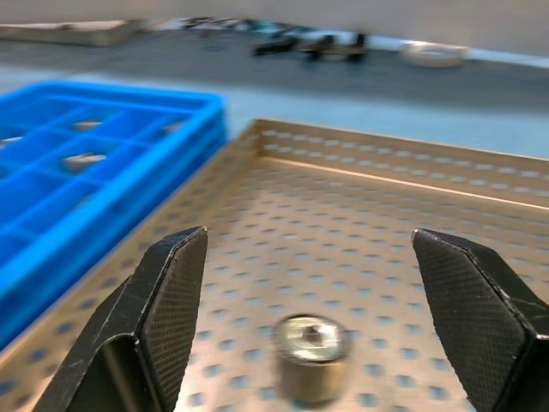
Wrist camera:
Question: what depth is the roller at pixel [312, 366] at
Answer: Maybe 13.7 centimeters.

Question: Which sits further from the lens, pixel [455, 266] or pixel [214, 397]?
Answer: The more distant is pixel [214, 397].

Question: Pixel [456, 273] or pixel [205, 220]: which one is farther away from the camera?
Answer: pixel [205, 220]

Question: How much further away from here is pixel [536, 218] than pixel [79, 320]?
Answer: Roughly 7.8 centimeters.

